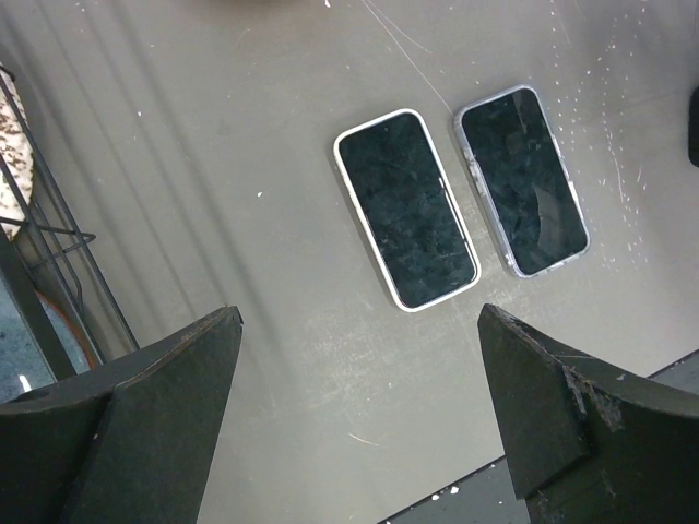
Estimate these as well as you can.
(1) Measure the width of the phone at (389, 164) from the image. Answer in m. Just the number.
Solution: 0.076
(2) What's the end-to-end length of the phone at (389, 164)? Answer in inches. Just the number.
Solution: 6.0
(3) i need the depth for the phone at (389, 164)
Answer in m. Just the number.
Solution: 0.333
